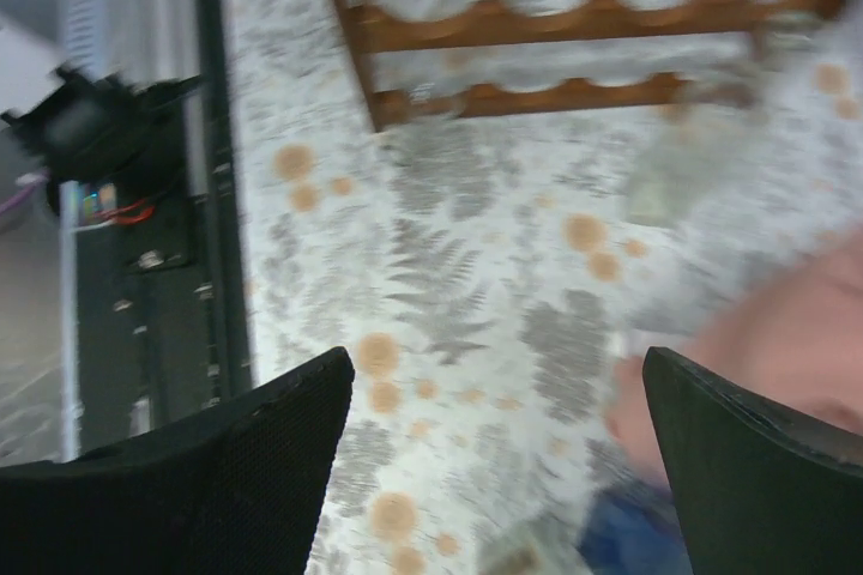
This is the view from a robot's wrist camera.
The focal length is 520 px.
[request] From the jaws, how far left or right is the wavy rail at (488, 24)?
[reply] left 0.011 m
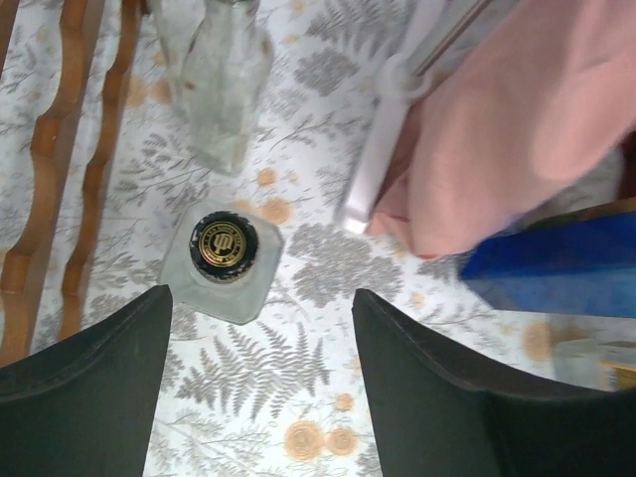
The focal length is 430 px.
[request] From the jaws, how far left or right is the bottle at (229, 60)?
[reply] left 0.023 m
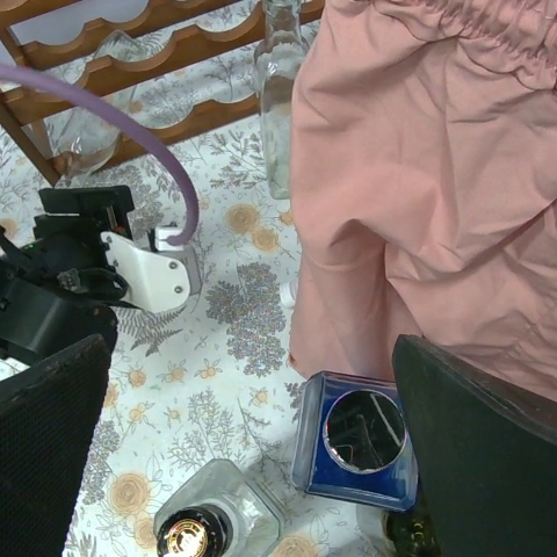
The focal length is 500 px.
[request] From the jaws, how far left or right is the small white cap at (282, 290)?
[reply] right 0.031 m
